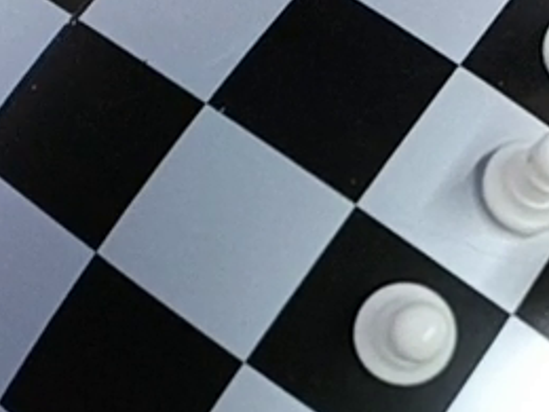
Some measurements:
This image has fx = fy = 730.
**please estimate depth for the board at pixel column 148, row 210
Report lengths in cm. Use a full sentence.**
Along the camera's viewing axis, the board at pixel column 148, row 210 is 12.2 centimeters out.

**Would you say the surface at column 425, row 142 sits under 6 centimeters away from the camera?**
no

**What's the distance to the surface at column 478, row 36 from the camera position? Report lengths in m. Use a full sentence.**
From the viewpoint of this photo, the surface at column 478, row 36 is 0.124 meters away.

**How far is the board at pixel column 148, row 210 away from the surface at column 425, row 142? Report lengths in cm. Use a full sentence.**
From the board at pixel column 148, row 210 to the surface at column 425, row 142 it is 4.8 centimeters.

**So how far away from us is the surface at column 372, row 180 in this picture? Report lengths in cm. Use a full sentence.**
The distance between the lens and the surface at column 372, row 180 is 12.0 centimeters.

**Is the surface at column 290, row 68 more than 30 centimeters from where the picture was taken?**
no

